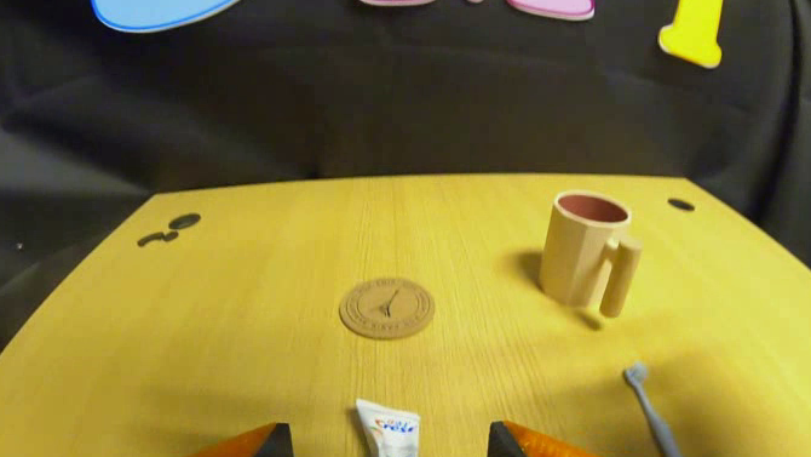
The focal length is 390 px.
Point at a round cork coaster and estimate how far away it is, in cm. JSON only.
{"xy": [389, 306], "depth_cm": 36.2}
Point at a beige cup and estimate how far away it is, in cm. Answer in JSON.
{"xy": [588, 247], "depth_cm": 31.1}
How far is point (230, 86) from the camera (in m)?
0.484
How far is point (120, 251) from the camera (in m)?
0.466
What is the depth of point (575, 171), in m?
0.615
